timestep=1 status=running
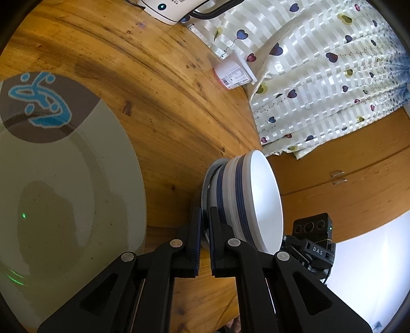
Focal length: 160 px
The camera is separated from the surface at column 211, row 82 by 33.2 cm.
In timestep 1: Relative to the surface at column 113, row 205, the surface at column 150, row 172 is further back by 6.2 cm.
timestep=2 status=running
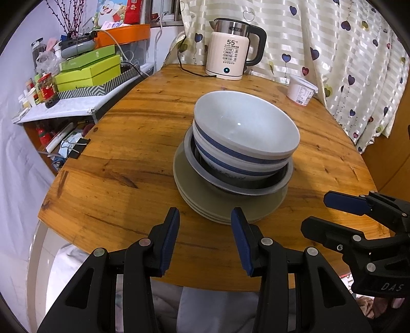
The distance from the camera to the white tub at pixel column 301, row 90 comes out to 41.1 cm.
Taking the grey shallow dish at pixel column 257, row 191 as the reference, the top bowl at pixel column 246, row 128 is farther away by 4.4 cm.
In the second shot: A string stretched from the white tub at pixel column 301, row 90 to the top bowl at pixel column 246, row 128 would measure 43.5 cm.
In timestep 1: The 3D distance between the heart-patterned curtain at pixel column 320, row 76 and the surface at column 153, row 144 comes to 78.3 cm.
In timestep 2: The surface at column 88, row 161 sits 21.4 cm from the camera.
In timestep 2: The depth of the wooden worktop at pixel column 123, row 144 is 24.5 cm.
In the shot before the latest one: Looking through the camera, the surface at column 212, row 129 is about 26.2 cm away.
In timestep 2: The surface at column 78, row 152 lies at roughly 22.0 cm from the camera.
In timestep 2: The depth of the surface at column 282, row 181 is 14.6 cm.
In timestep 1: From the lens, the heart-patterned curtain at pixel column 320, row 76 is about 47.3 cm away.
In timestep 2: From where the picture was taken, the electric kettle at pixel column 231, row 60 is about 43.9 cm away.
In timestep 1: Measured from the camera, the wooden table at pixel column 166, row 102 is 18.9 cm away.
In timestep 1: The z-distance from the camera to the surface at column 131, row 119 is 13.9 cm.
